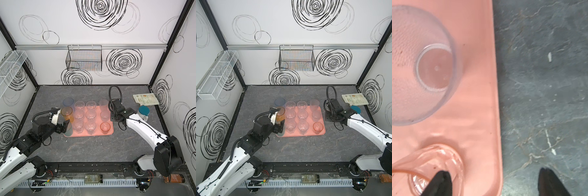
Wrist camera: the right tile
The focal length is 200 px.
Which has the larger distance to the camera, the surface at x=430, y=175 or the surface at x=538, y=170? surface at x=538, y=170
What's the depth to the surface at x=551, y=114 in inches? 8.3
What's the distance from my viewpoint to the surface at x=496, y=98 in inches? 7.8
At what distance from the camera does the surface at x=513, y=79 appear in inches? 8.2
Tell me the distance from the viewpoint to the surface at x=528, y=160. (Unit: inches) 8.5
